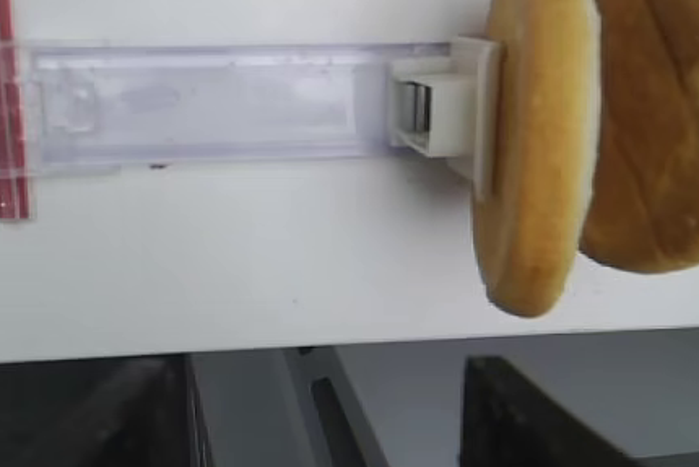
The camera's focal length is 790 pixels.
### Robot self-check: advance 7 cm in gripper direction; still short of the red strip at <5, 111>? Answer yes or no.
yes

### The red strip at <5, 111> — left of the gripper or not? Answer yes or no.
yes

